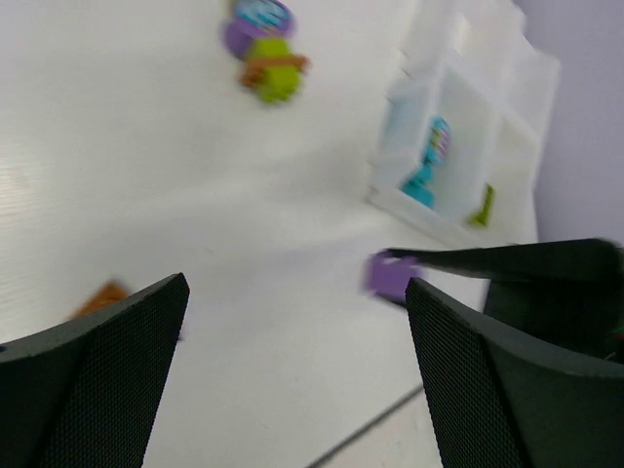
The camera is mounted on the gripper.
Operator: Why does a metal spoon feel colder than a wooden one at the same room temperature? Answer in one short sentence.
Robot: Metal conducts heat away from your hand faster than wood does.
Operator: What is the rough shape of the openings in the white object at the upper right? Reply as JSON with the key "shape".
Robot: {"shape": "rectangular"}
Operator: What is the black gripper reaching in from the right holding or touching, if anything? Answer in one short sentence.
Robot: It is holding or touching a small purple piece.
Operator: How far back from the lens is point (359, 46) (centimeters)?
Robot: 45.5
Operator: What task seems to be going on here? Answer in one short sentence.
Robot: Small colorful pieces seem to be getting sorted into a container.
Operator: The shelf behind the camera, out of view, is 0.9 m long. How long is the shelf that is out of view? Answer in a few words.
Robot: 0.9 m long
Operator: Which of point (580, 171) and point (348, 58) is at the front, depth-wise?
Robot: point (348, 58)
